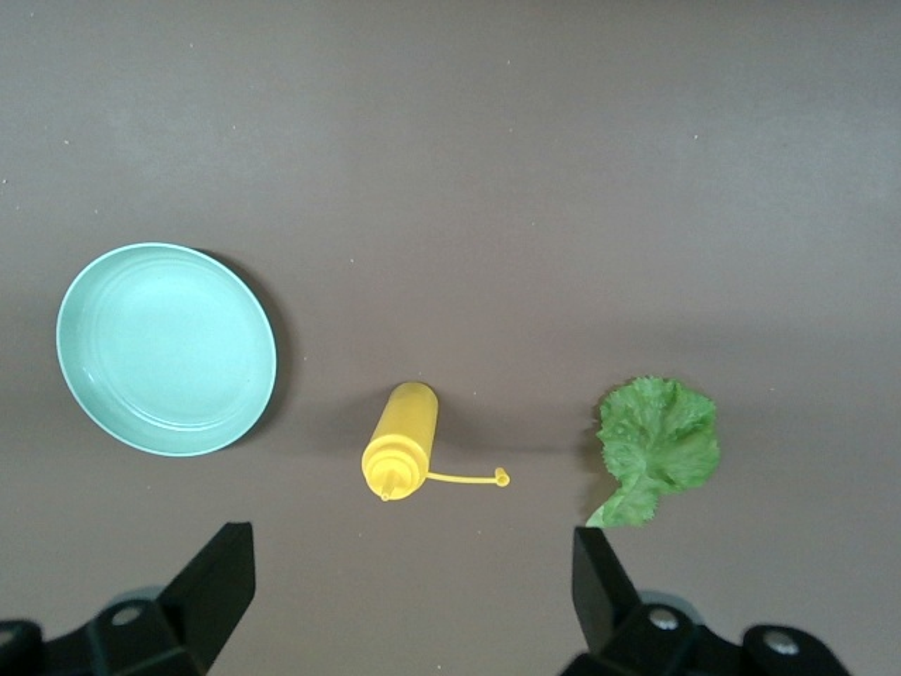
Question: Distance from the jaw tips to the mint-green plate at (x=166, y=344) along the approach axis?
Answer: Close to 345 mm.

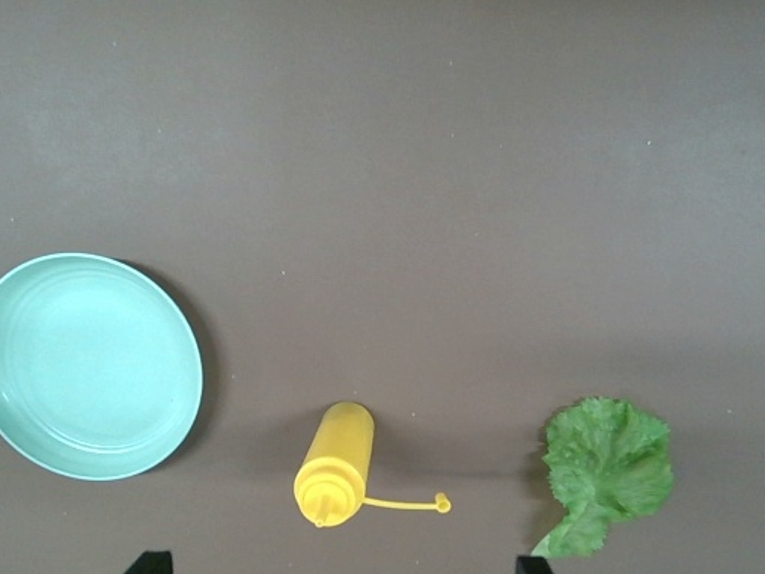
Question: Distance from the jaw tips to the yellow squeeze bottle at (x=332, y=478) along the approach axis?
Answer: Close to 206 mm.

